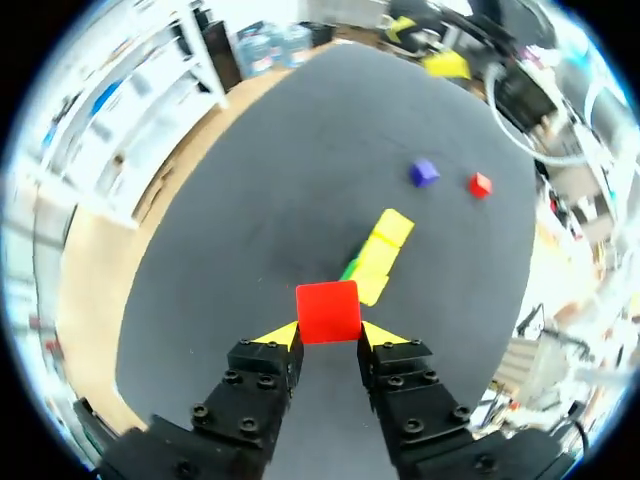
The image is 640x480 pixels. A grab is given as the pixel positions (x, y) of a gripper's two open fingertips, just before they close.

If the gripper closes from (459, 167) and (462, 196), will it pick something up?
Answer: No

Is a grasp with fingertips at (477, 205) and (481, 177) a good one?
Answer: Yes

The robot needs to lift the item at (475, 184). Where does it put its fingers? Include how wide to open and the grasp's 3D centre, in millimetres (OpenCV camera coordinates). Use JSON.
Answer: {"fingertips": [[467, 170], [483, 207]], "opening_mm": 78, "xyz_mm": [269, -103, 310]}

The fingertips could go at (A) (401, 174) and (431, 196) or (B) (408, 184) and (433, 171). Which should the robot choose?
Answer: B

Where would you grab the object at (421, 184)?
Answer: [[401, 180], [439, 173]]

